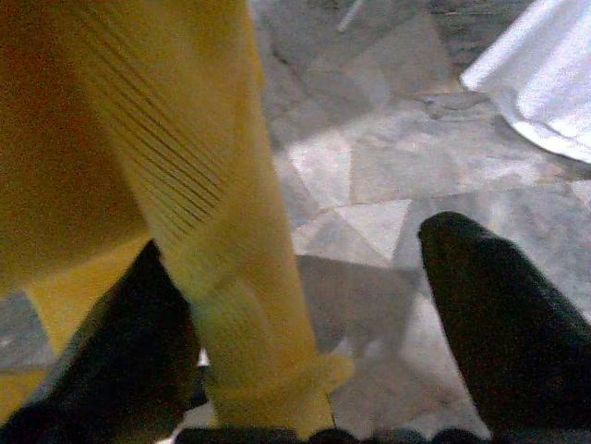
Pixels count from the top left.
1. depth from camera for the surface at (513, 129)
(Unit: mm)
954 mm
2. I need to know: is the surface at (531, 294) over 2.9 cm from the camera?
yes
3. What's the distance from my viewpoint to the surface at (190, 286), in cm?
6.4 cm
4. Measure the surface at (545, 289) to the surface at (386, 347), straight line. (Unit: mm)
716 mm
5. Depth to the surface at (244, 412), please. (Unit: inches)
2.9 in
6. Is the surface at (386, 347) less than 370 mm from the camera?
no
